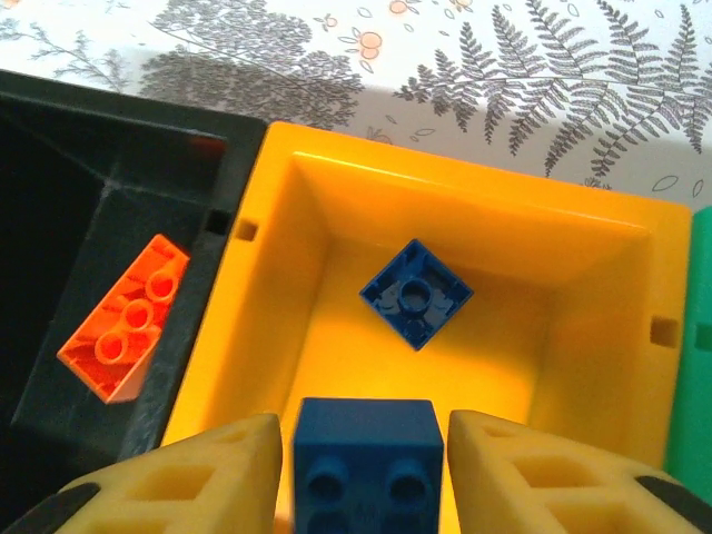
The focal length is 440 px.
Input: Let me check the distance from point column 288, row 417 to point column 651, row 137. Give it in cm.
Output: 20.5 cm
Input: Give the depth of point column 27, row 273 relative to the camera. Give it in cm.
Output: 18.6 cm
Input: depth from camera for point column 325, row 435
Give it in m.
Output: 0.083 m
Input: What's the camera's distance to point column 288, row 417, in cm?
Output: 18.2 cm
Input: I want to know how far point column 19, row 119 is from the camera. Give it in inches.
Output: 6.2 in
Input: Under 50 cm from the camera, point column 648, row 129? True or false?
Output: True
